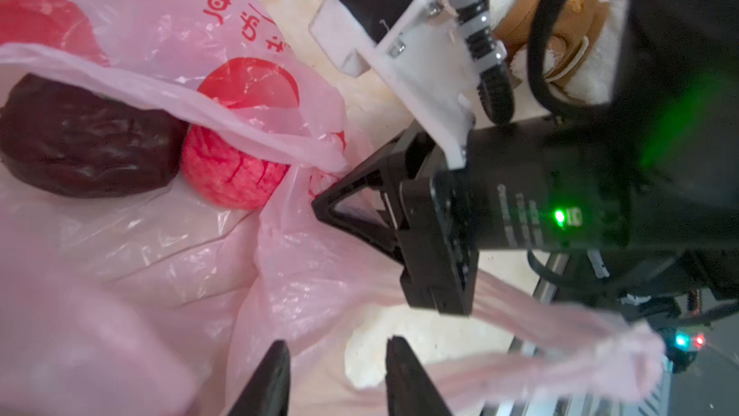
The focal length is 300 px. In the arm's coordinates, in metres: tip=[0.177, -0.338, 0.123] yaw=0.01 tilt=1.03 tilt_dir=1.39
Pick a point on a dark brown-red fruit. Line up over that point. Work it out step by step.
Dark brown-red fruit: at (86, 146)
Where the gripper would land: (283, 364)
Gap right in the picture ≈ -0.110 m
Gap up in the picture ≈ 0.084 m
Picture right, in the arm's axes = (cos(yaw), sin(yaw)) = (cos(0.01), sin(0.01)) = (1.000, 0.010)
Picture up, in the arm's axes = (-sin(yaw), cos(yaw)) = (-0.010, 1.000)
Move = gap right × picture right + gap up × picture up = -0.110 × (1.000, 0.010) + 0.084 × (-0.010, 1.000) = (-0.111, 0.083) m
Target = tip + move = (0.177, -0.338) + (-0.111, 0.083) = (0.066, -0.255) m
Length of the move = √((-0.111)² + 0.083²) = 0.139 m
Lined up before moving (within 0.02 m)? 0.139 ≥ 0.02, so no
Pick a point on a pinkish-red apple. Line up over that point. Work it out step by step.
Pinkish-red apple: at (231, 178)
Where the gripper would land: (283, 364)
Gap right in the picture ≈ -0.043 m
Gap up in the picture ≈ 0.084 m
Picture right, in the arm's axes = (cos(yaw), sin(yaw)) = (cos(0.01), sin(0.01)) = (1.000, 0.010)
Picture up, in the arm's axes = (-sin(yaw), cos(yaw)) = (-0.010, 1.000)
Move = gap right × picture right + gap up × picture up = -0.043 × (1.000, 0.010) + 0.084 × (-0.010, 1.000) = (-0.044, 0.084) m
Target = tip + move = (0.177, -0.338) + (-0.044, 0.084) = (0.133, -0.254) m
Length of the move = √((-0.044)² + 0.084²) = 0.095 m
Lined up before moving (within 0.02 m)? 0.095 ≥ 0.02, so no
